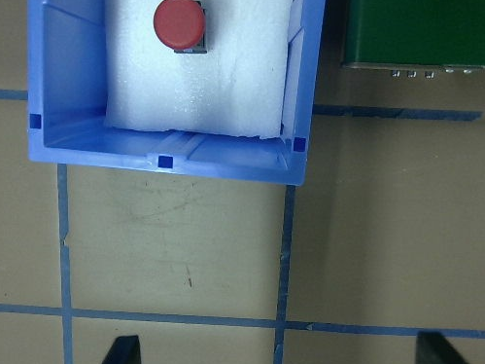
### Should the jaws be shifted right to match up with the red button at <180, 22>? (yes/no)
no

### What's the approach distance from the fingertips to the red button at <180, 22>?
0.190 m

